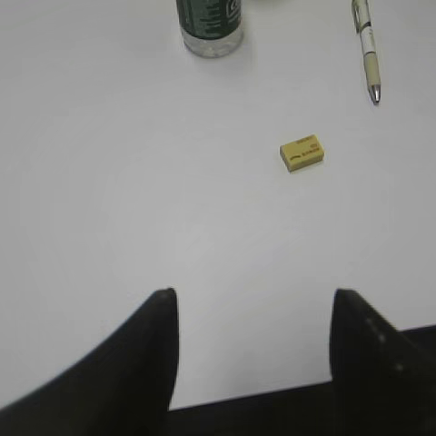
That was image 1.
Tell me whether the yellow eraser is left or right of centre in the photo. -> Right.
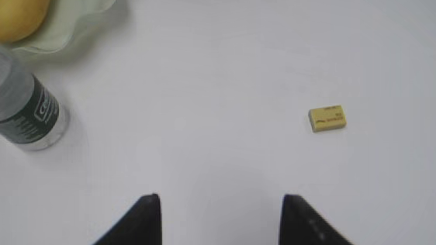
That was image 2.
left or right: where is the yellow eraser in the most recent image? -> Right.
